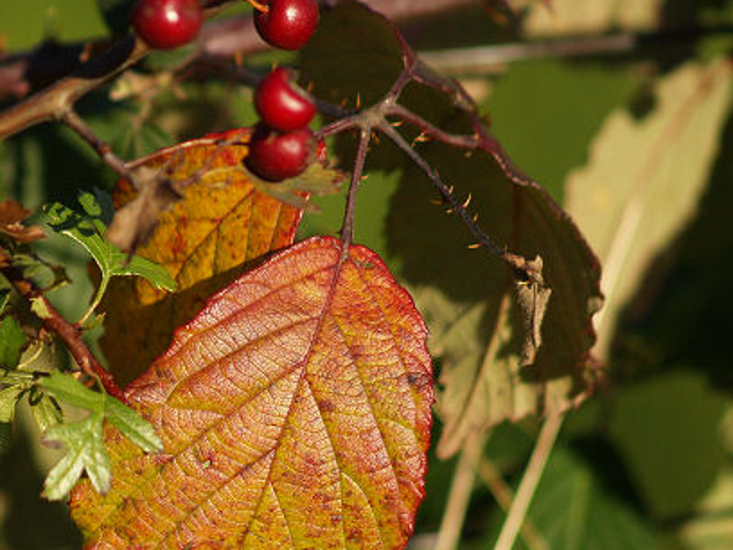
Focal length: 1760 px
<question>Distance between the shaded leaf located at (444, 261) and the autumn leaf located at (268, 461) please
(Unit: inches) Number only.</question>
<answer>2.0</answer>
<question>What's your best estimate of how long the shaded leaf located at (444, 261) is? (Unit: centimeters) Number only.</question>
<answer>6.8</answer>
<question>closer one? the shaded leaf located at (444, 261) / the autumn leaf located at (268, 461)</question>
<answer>autumn leaf</answer>
